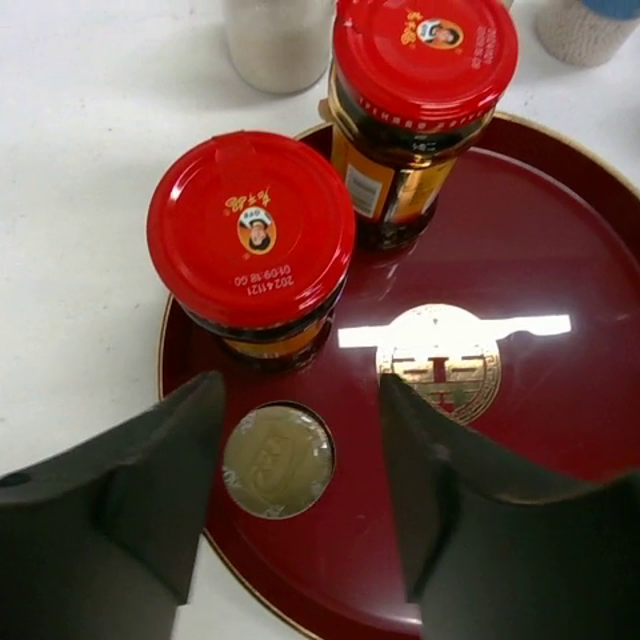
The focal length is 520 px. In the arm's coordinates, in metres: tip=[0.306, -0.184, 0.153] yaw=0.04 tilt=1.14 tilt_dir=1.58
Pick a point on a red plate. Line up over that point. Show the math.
Red plate: at (608, 379)
Where the gripper would land: (293, 404)
Offset right in the image ≈ 0.182 m
Offset up in the image ≈ 0.024 m
Image right, in the arm's axes = (cos(yaw), sin(yaw)) = (cos(0.04), sin(0.04)) = (0.999, 0.040)
Image up, in the arm's axes = (-sin(yaw), cos(yaw)) = (-0.040, 0.999)
Move = offset right · image right + offset up · image up = 0.182 · (0.999, 0.040) + 0.024 · (-0.040, 0.999) = (0.181, 0.031) m
Target = tip + move = (0.306, -0.184) + (0.181, 0.031) = (0.487, -0.153) m
Length of the move = √(0.181² + 0.031²) = 0.184 m
Lined up before the move (within 0.02 m)? 0.184 ≥ 0.02, so no
